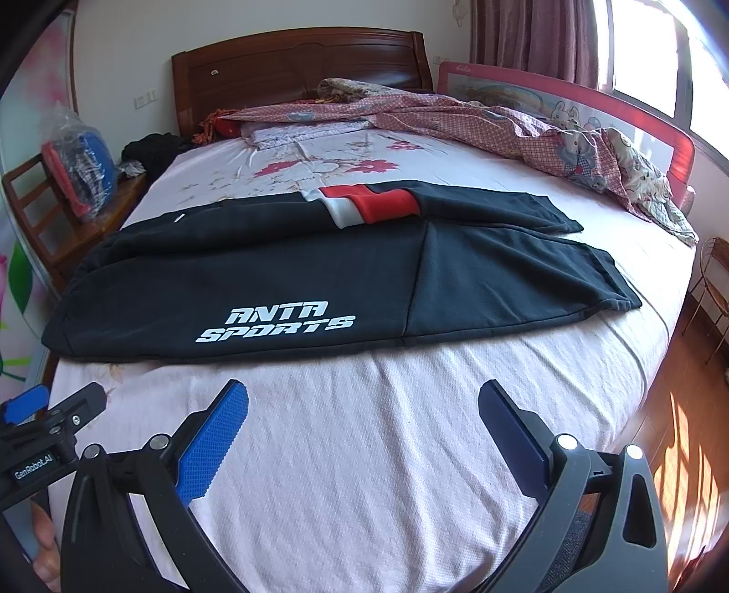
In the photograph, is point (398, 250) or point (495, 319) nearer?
point (495, 319)

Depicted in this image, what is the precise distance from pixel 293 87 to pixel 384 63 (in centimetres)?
68.2

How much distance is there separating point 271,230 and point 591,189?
80.1 cm

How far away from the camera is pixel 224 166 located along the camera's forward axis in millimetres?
670

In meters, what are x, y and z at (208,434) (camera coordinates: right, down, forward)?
(-0.052, 0.042, 0.076)

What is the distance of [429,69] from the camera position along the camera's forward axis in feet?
4.978

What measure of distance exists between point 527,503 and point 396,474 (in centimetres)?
10.0

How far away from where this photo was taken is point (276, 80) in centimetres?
127.5

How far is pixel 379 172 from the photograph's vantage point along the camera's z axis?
52.0 cm

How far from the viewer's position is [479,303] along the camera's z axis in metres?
0.249

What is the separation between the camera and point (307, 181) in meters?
0.494

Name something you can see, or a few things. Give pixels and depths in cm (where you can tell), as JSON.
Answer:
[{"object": "red bed rail", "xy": [638, 119]}, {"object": "crumpled checked quilt", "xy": [523, 132], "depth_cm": 59.9}]

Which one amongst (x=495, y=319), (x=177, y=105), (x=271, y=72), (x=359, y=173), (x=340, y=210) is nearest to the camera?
(x=495, y=319)

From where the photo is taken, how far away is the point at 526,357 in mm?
215

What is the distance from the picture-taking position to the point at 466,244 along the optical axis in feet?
1.033

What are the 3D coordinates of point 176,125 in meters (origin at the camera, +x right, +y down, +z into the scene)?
(-1.167, -1.122, 1.186)

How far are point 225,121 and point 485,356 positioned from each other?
54.78 inches

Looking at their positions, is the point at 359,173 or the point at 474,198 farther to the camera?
the point at 359,173
